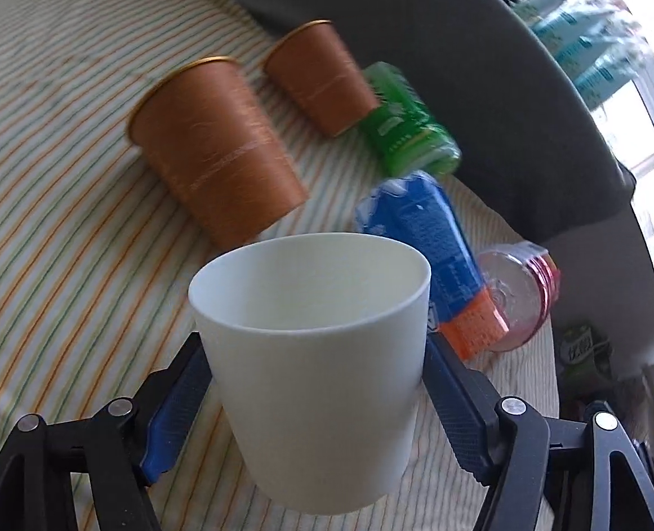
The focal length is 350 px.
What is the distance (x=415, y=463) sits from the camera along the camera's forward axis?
0.19m

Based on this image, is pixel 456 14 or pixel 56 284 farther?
pixel 456 14

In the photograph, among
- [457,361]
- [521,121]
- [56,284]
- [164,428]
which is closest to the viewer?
[164,428]

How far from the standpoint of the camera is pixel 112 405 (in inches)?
2.78

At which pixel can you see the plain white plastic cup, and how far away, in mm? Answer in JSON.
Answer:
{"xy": [316, 367], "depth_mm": 77}

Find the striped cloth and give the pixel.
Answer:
(14, 238)

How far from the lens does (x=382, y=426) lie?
0.09 metres

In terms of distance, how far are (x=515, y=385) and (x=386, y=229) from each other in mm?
223

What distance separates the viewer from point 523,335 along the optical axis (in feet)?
0.75

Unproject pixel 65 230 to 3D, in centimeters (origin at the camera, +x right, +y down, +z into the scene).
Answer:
(-12.6, -1.5, 13.2)

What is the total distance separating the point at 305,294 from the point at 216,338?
0.05 meters

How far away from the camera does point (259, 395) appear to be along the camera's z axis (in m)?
0.08

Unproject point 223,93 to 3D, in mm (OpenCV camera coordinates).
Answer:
(-47, -79, 140)

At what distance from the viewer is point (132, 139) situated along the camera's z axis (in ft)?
0.48

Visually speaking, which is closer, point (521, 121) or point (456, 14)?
point (456, 14)

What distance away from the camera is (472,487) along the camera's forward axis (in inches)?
8.30

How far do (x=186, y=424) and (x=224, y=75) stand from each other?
0.15 metres

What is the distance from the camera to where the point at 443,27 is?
0.970 feet
